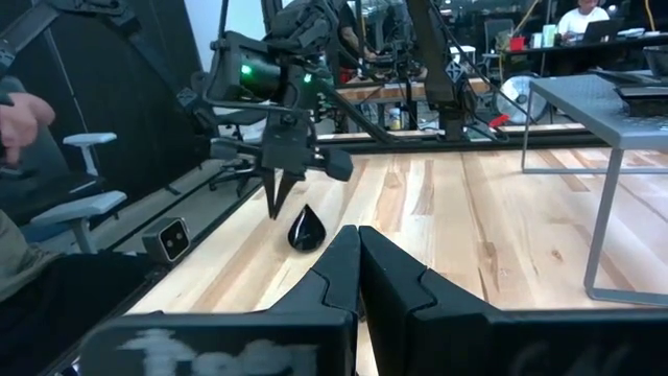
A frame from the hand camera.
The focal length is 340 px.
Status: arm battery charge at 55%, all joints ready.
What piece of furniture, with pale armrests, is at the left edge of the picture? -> An office chair
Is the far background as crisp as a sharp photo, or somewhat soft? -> Somewhat soft
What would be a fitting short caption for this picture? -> Robot arm over a wooden workbench
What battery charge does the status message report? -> The arm battery charge is reported as 55%.
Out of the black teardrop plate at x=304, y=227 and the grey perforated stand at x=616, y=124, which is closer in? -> The grey perforated stand
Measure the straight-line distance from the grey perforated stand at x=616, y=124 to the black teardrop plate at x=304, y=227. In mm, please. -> 322 millimeters
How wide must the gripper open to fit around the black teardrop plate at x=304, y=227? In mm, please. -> 46 millimeters
